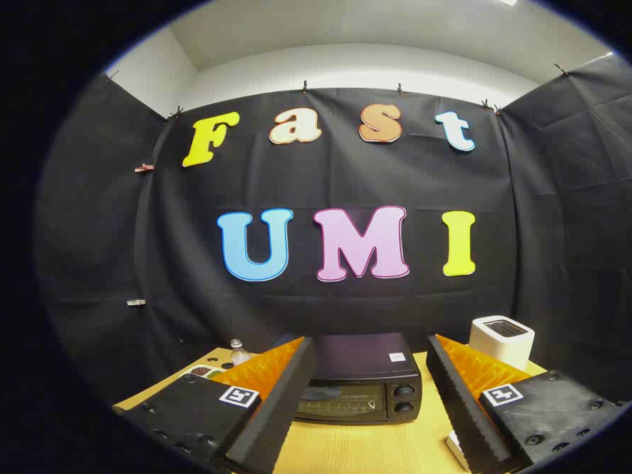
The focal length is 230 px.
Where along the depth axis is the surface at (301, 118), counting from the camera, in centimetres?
The camera is 97.1 centimetres from the surface at (301, 118).
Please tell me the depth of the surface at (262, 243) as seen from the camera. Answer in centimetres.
92.5 centimetres from the camera.
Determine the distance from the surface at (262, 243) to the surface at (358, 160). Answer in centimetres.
Best guess: 54.9 centimetres.
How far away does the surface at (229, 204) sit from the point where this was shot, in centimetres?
Roughly 95.3 centimetres from the viewpoint.
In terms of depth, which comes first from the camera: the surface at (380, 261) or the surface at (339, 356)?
The surface at (339, 356) sits closer.
